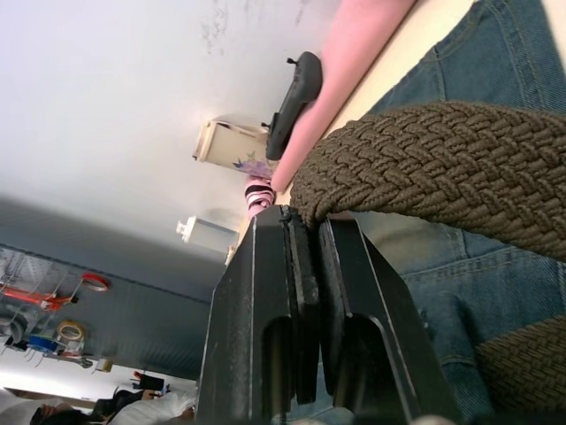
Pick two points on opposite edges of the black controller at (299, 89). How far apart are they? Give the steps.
Physical size ≈ 21.2 cm
Opposite edges: (280, 159), (310, 52)
Size in pixels = √((310 − 280)² + (159 − 52)²) = 111 px
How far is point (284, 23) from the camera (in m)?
0.594
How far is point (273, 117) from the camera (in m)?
0.736
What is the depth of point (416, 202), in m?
0.068
